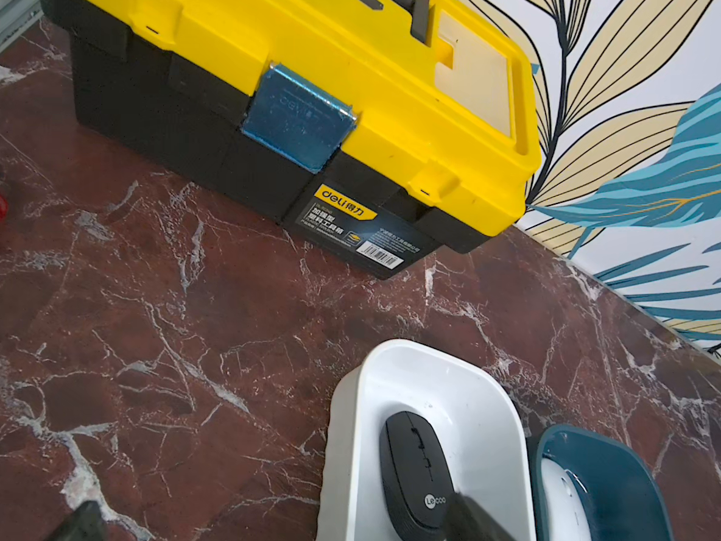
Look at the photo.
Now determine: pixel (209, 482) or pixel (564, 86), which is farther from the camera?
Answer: pixel (564, 86)
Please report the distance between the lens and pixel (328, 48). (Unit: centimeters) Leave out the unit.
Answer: 24.8
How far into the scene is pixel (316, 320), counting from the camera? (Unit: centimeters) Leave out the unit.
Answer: 37.9
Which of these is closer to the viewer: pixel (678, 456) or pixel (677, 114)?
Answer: pixel (677, 114)
